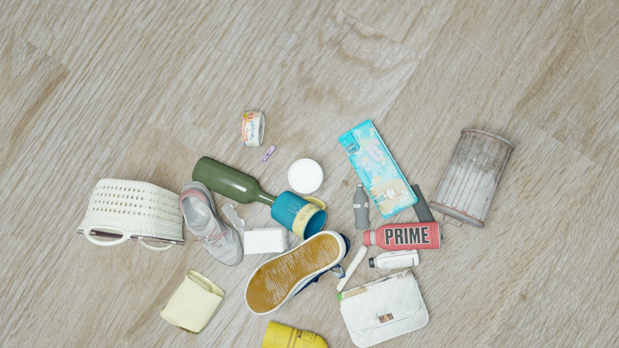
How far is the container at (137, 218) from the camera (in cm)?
101.2
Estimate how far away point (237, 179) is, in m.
1.04
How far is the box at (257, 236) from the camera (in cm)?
105.2
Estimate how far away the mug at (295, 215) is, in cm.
105.1
